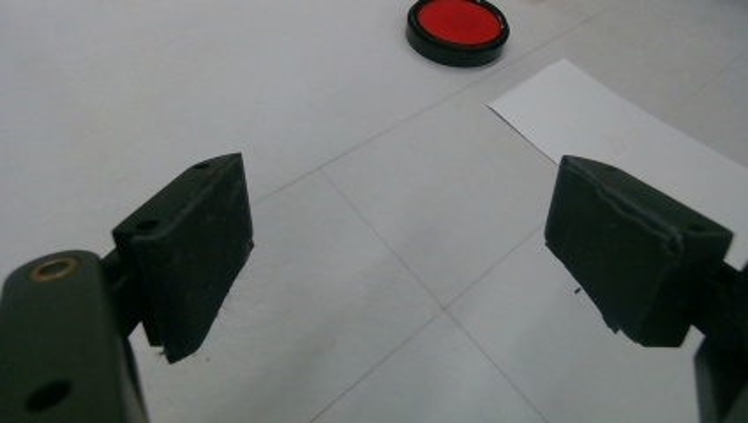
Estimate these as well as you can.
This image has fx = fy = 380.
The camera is 154 mm above the work surface.
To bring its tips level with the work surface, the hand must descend 66 mm.
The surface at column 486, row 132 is 0 mm above the work surface.
